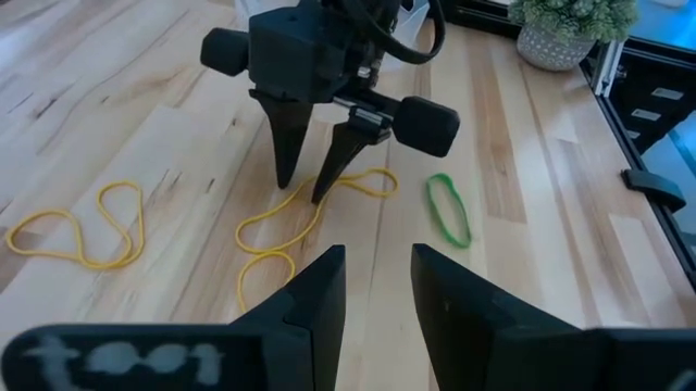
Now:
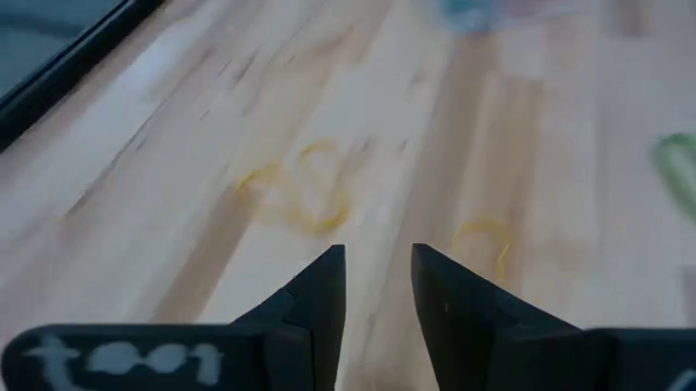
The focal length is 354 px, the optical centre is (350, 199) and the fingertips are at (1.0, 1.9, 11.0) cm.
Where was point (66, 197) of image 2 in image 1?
out of view
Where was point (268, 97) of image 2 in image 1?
[72, 135]
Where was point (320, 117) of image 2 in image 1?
[128, 157]
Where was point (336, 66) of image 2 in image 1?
[155, 108]
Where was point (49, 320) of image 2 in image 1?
out of view
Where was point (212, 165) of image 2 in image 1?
out of view
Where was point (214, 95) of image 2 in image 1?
[5, 128]
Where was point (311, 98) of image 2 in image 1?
[122, 137]
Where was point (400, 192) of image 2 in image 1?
[201, 229]
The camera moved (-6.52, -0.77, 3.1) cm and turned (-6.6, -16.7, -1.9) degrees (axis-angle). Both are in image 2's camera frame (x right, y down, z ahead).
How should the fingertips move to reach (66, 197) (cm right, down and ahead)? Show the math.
Same point in image 1: out of view, so can't triangulate
Estimated depth ~ 25.7 cm
Right of the camera ~ -20.9 cm
Down from the camera ~ -0.2 cm
Offset = (right, down, depth) - fingertips = (-20.9, -0.2, 25.7) - (1.0, 1.9, 11.0) = (-21.9, -2.1, 14.7) cm
If I closed now, would that point be between the fingertips? no
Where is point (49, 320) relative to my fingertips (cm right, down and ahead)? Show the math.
Same point in image 1: out of view, so can't triangulate
Estimated depth ~ 21.0 cm
Right of the camera ~ -18.1 cm
Down from the camera ~ 7.3 cm
Offset = (right, down, depth) - fingertips = (-18.1, 7.3, 21.0) - (1.0, 1.9, 11.0) = (-19.1, 5.4, 10.0) cm
If I closed now, would that point be between the fingertips? no
